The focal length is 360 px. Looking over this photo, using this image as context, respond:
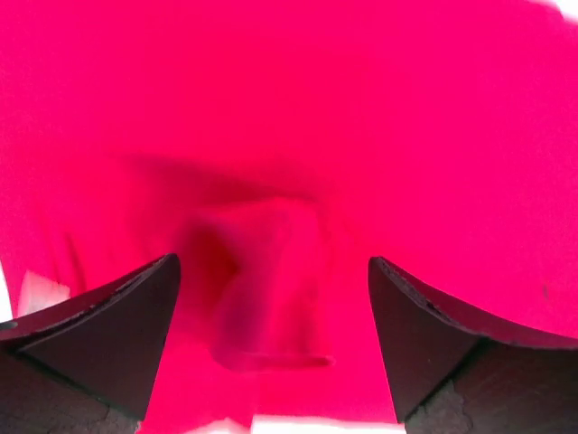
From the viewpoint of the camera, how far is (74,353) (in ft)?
0.249

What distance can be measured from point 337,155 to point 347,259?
64 mm

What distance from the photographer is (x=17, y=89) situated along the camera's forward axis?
0.490 feet

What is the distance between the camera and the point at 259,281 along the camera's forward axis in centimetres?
19.9

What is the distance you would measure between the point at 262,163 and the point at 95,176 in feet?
0.264

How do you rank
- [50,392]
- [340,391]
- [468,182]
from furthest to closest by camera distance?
1. [340,391]
2. [468,182]
3. [50,392]

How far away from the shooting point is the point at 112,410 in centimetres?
9.2

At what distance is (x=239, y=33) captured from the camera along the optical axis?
0.158 meters

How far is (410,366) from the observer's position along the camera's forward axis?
0.099 meters

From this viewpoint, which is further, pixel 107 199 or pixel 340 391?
pixel 340 391

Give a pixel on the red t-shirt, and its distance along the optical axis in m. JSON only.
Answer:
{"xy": [289, 108], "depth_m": 0.174}

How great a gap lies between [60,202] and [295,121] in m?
0.120

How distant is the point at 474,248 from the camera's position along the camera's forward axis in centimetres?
23.0

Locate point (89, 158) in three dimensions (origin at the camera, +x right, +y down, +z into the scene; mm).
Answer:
(-93, -29, 166)

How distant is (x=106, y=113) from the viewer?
0.159 metres

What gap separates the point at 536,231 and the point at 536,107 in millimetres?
84

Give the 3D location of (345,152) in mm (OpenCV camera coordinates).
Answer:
(31, -36, 188)

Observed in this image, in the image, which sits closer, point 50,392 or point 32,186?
point 50,392
